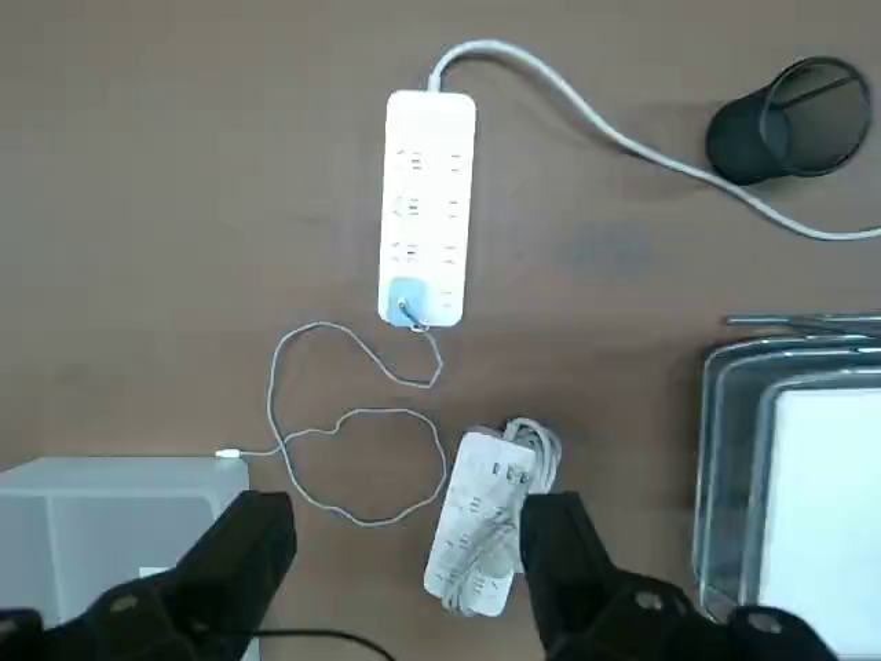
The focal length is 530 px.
Prompt: how long the power strip located at (430, 124) is?
Response: 20.9 centimetres.

Prompt: Compared to 10 centimetres, is the power strip located at (430, 124) wider? (Y/N)
Response: N.

